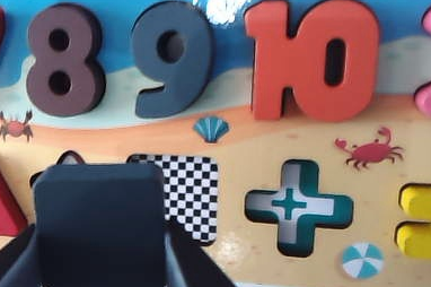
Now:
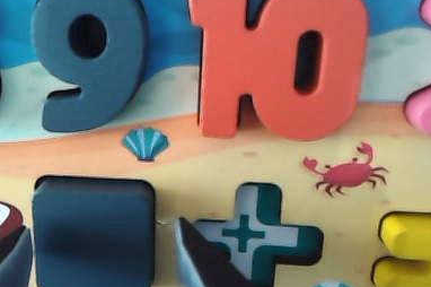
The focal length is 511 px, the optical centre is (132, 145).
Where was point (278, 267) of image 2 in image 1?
[316, 231]
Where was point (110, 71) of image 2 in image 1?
[186, 71]
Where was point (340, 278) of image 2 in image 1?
[369, 240]
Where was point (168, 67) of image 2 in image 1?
[229, 69]
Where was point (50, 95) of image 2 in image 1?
[141, 91]
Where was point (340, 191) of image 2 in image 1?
[365, 166]
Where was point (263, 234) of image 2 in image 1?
[305, 204]
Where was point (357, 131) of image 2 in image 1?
[377, 117]
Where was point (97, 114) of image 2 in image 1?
[176, 104]
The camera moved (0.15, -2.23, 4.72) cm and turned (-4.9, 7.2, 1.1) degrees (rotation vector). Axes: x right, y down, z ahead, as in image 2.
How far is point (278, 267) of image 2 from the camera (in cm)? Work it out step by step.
In image 1: (316, 231)
Lens distortion: small
Corrected for the turn = (316, 231) rotated by (4.9, -7.2, -1.1) degrees = (246, 182)
Parallax in y = 182 - 267 = -85 px
Pixels from centre = 182 - 145 = 37 px
Depth = (focal length * move down - pixels from centre * move ahead) / parallax = (511 * (-2.23) - 37 * 4.72) / (-85) = (-1139.53 - 174.64) / (-85) = -1314.17 / (-85) = 15.5 cm
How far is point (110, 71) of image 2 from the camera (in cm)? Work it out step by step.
In image 1: (186, 71)
Lens distortion: small
Corrected for the turn = (186, 71) rotated by (4.9, -7.2, -1.1) degrees = (120, 26)
Parallax in y = 26 - 71 = -45 px
Pixels from centre = 26 - 145 = -119 px
Depth = (focal length * move down - pixels from centre * move ahead) / parallax = (511 * (-2.23) - (-119) * 4.72) / (-45) = (-1139.53 - (-561.68)) / (-45) = -577.85 / (-45) = 12.8 cm
